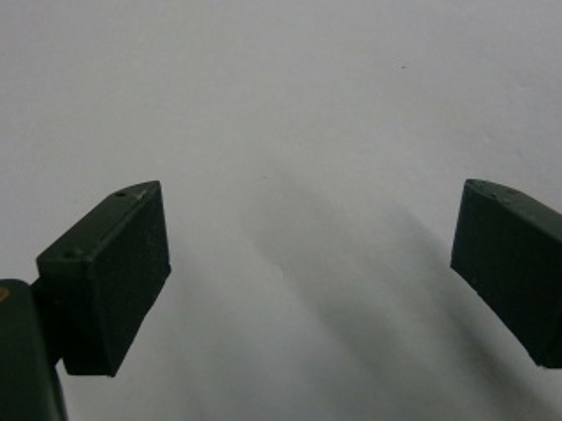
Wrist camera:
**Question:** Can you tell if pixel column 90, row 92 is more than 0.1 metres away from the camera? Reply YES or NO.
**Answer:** YES.

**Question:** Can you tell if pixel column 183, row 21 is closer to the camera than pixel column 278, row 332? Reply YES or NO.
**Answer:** NO.

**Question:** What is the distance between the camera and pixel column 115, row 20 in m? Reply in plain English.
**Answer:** Approximately 0.193 metres.

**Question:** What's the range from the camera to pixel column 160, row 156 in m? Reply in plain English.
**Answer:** Estimated at 0.156 metres.

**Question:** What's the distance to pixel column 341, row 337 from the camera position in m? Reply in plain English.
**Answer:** The depth is 0.116 metres.

